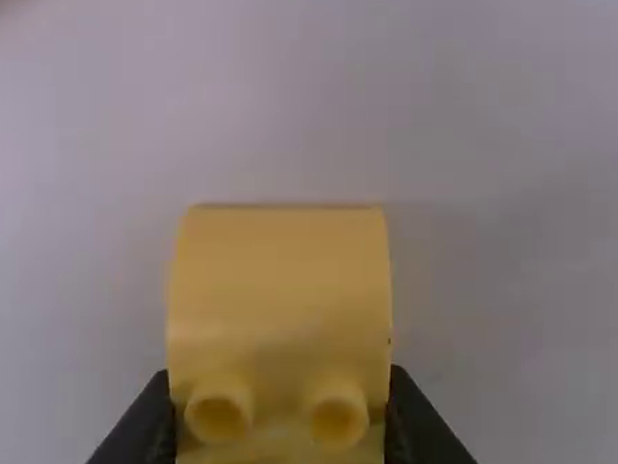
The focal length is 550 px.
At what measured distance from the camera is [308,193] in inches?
3.45

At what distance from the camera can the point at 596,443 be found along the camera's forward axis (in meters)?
0.102

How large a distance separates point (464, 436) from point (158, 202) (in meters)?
0.069

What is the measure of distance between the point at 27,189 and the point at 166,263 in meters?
0.027

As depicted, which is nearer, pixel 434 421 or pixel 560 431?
pixel 434 421

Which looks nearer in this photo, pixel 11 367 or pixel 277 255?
pixel 277 255

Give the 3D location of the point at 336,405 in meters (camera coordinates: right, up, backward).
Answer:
(0.004, -0.023, -0.074)

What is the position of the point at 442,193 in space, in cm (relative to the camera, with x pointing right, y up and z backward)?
(2.1, 0.6, -8.7)

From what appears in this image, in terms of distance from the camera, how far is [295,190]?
3.45 inches

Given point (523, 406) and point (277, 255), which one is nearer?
point (277, 255)

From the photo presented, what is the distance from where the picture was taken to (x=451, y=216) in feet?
0.290

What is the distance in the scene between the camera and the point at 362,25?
79mm

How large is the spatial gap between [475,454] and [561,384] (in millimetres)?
20

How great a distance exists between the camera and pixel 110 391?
4.01 inches

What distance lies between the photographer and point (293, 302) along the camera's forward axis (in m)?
0.074

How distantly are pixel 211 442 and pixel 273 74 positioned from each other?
53mm

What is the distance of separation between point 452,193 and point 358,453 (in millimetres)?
41

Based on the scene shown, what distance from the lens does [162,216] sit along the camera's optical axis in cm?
9.0

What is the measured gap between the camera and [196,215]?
0.276ft

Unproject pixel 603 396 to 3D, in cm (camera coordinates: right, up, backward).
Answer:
(5.1, -2.9, -9.9)

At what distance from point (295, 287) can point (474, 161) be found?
0.035 metres
